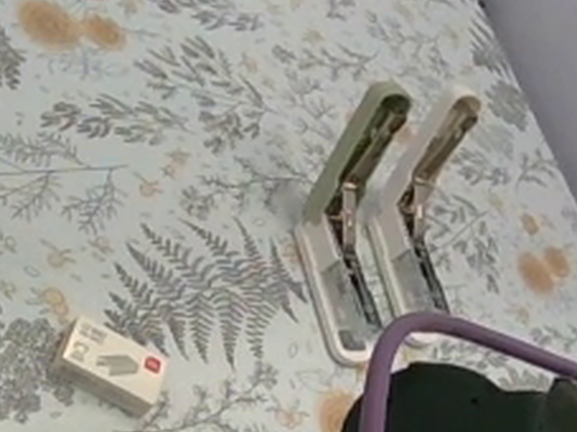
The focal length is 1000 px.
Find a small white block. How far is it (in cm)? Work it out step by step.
Position in the image: (115, 367)
Edges: (65, 343), (160, 391)
Size in pixels = √((160 − 65)² + (391 − 343)²) = 106 px
Actual size ≈ 5.5 cm
Depth = focal length × actual size / size in pixels = 1000 × 5.5 / 106 = 51.9 cm
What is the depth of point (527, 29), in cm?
100.7
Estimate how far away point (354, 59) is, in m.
0.812
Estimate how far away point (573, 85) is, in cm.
96.4
